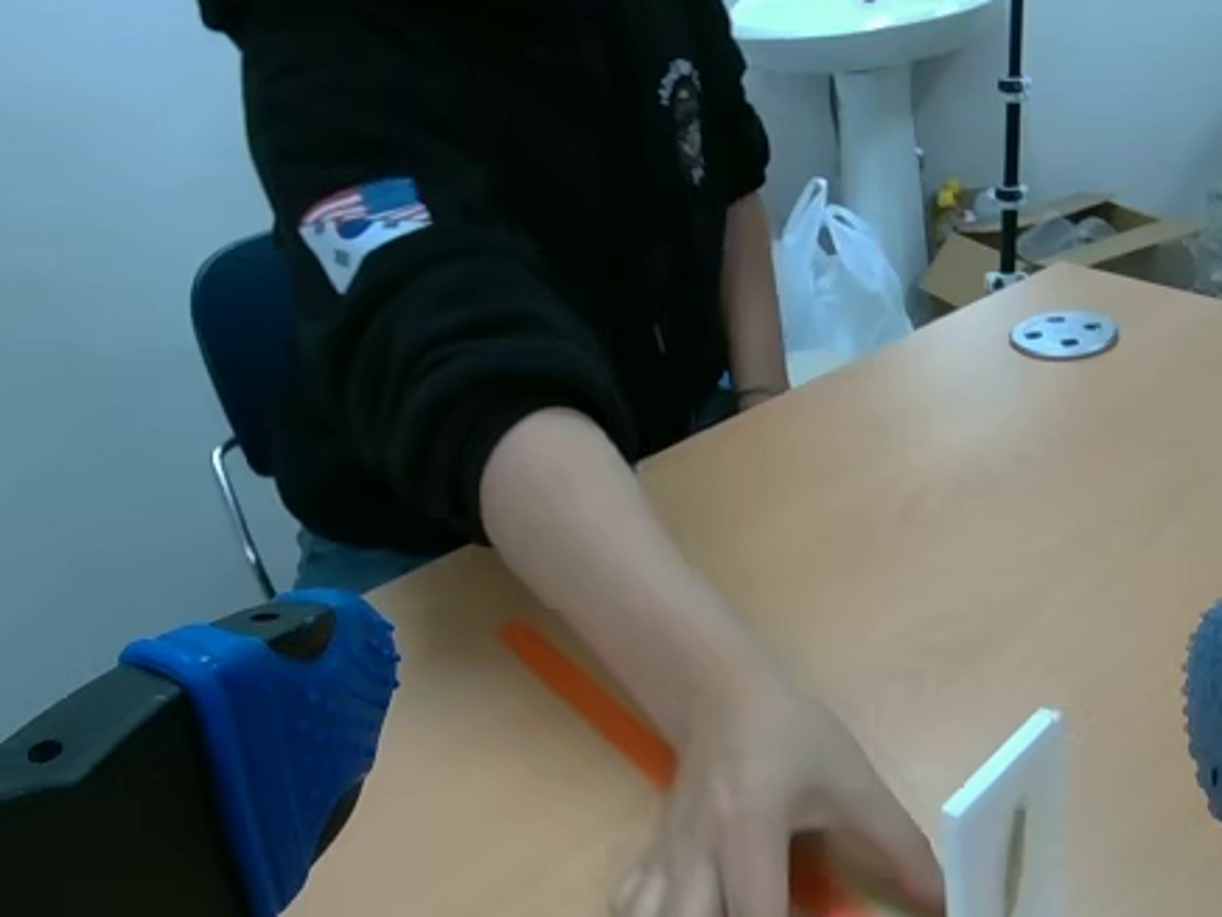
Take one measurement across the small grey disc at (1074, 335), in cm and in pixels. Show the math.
Physical span ≈ 7.6 cm
Opposite edges: (1010, 335), (1116, 335)
Span in pixels = 1116 - 1010 = 106 px
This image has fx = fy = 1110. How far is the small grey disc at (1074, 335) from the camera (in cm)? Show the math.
Distance from the camera = focal length * physical span / span in pixels = 1110 * 7.6 / 106 = 79.6 cm
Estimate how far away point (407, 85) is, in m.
0.632
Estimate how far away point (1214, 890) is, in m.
0.413
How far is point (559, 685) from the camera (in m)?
0.569
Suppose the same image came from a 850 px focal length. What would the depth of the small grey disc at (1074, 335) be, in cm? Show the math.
Distance from the camera = focal length * physical span / span in pixels = 850 * 7.6 / 106 = 60.9 cm
